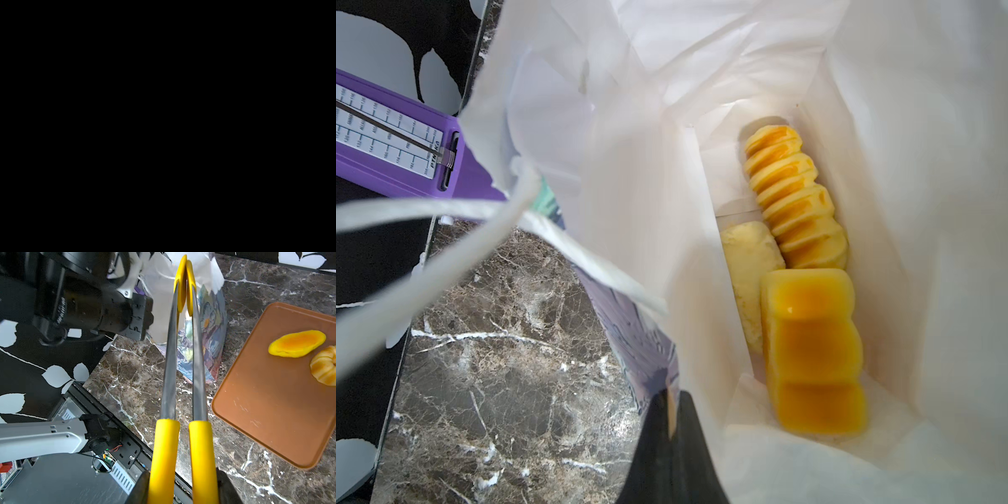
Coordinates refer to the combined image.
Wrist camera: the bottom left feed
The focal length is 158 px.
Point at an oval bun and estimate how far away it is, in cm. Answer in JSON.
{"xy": [296, 343], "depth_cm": 40.2}
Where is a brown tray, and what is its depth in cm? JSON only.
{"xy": [274, 408], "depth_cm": 41.1}
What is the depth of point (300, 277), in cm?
49.6
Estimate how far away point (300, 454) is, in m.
0.370
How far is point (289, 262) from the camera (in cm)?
53.8
